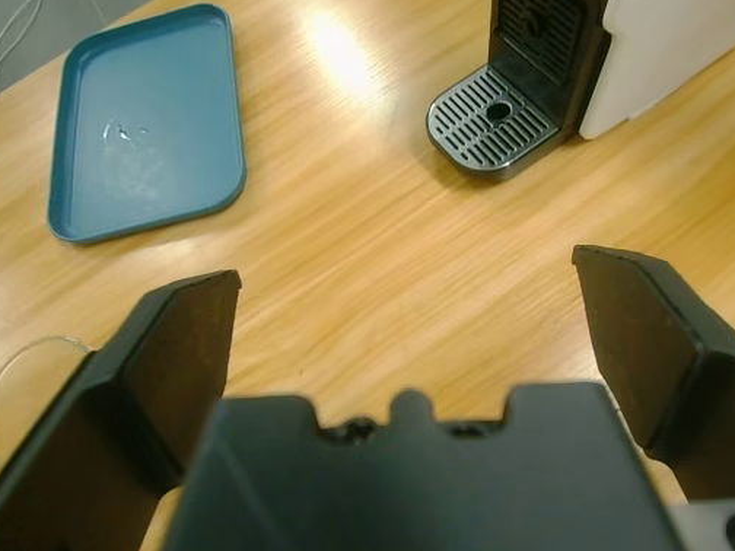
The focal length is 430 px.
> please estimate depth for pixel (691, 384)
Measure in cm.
6.9 cm
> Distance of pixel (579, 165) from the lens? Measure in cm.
32.3 cm
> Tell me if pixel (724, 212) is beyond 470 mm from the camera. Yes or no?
no
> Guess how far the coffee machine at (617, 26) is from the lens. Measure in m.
0.231 m
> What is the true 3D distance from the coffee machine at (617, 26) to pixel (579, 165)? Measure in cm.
10.8 cm
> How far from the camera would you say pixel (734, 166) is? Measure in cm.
29.8 cm
